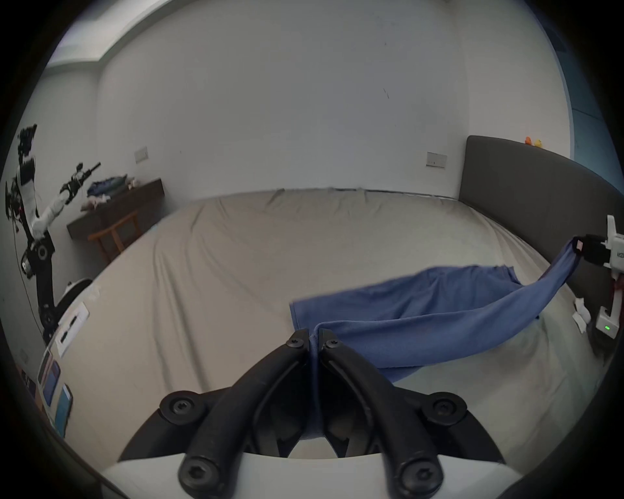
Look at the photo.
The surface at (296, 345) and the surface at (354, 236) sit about 0.537 m from each other.
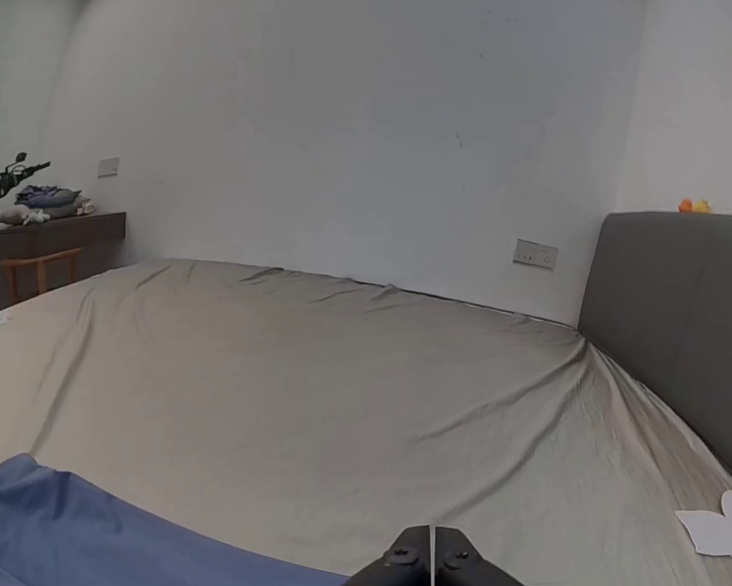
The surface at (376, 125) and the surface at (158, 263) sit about 1.114 m from each other.
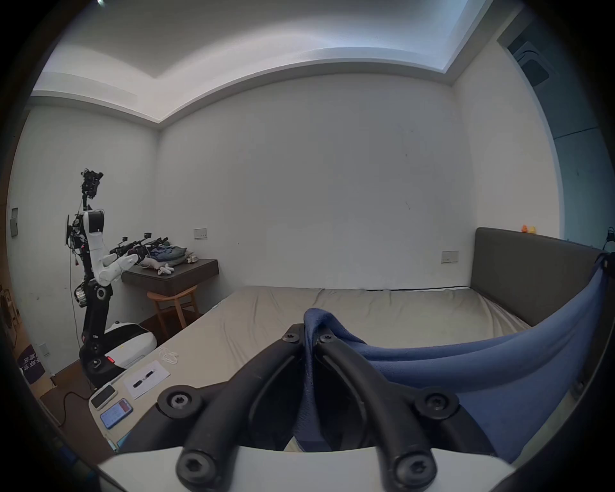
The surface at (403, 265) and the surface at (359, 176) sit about 0.744 m from each other.
